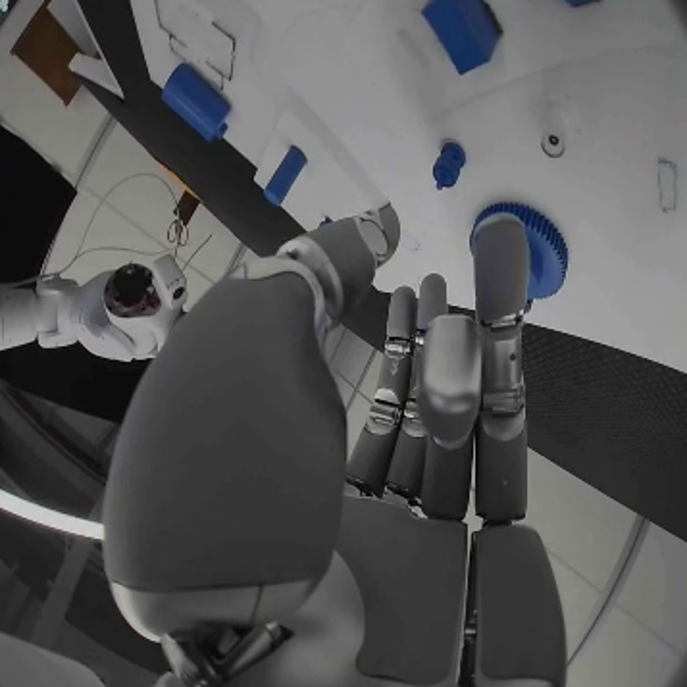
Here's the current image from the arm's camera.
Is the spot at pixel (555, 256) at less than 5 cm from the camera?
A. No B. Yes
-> A. No
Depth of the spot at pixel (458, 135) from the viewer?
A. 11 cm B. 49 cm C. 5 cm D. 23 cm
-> A. 11 cm
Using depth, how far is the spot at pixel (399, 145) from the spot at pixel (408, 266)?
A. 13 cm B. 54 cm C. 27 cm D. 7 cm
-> A. 13 cm
